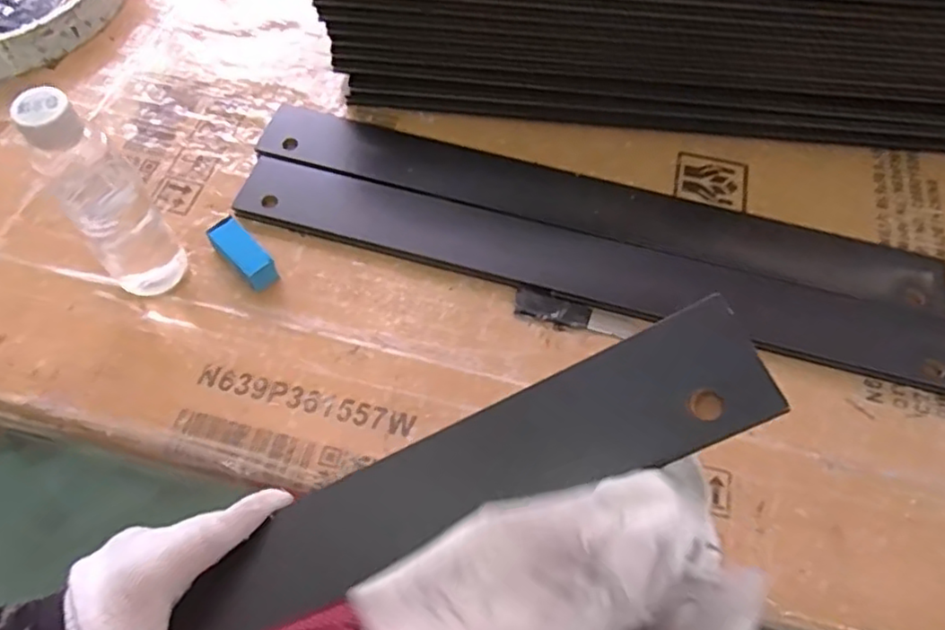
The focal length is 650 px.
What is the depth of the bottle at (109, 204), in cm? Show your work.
Edges: (31, 88), (168, 292)
True size ~ 17.3 cm
Size in the image = sqrt((168 - 31)**2 + (292 - 88)**2) = 246 px
Depth = focal length * true size / size in the image = 650 * 17.3 / 246 = 45.7 cm
